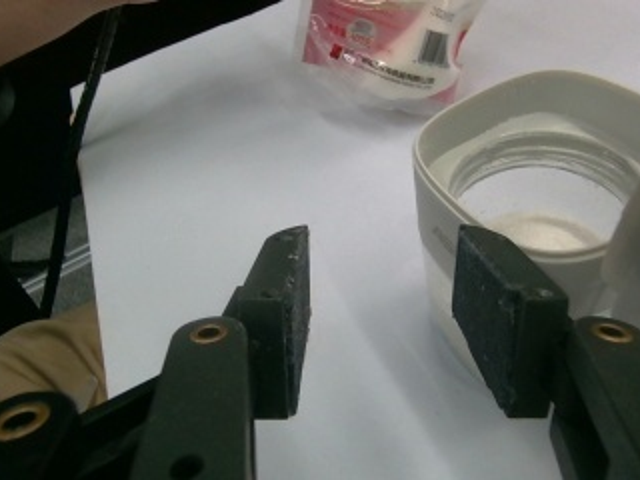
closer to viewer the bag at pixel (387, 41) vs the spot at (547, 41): bag at pixel (387, 41)
